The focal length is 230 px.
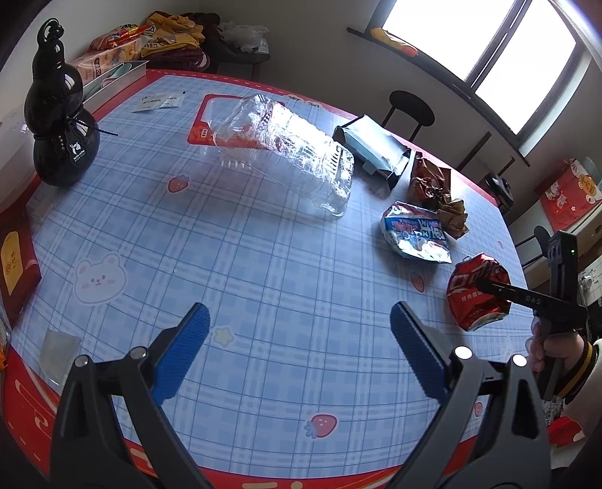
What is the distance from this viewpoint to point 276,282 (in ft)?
0.71

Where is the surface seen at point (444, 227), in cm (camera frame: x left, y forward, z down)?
(-23.6, 33.0, -2.3)

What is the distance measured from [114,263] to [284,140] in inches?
8.73

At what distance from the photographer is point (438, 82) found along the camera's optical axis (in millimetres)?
845

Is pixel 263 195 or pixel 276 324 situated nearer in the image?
pixel 276 324

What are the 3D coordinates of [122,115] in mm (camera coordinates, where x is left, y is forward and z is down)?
(317, 272, -224)

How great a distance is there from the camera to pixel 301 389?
17.0 centimetres

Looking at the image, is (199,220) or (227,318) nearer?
(227,318)

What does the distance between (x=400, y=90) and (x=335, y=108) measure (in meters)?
0.68

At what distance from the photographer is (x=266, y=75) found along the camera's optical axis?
965mm

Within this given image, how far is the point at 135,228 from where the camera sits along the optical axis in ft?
0.64

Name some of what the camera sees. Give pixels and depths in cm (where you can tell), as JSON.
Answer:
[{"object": "clear plastic container", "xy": [286, 147]}, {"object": "blue-white snack bag", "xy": [416, 233], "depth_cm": 29.3}, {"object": "black gourd-shaped bottle", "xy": [60, 124]}, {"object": "blue carton", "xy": [373, 151], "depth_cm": 36.2}, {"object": "small clear packet", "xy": [58, 354]}, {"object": "black chair", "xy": [410, 109], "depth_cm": 88.5}]

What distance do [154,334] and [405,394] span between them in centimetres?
25.3

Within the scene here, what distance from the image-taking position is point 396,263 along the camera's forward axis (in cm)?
27.9

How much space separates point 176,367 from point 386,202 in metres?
0.34

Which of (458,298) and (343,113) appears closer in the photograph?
(458,298)

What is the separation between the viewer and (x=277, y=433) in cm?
14.2

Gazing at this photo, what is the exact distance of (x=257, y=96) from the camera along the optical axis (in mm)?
242
